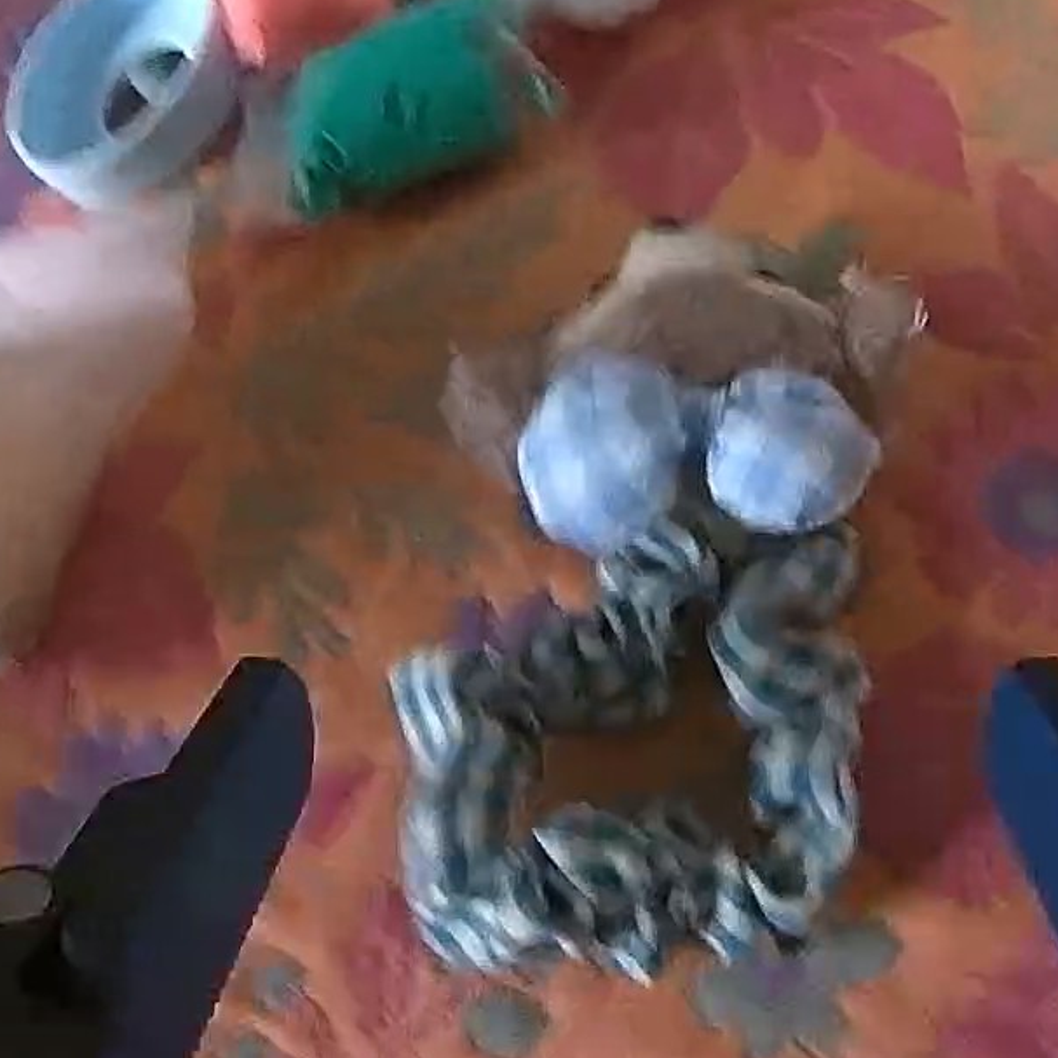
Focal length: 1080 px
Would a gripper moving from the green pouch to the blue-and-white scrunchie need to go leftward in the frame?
No
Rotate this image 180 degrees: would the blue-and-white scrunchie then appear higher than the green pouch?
Yes
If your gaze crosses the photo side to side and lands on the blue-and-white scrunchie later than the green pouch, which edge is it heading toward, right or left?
Right
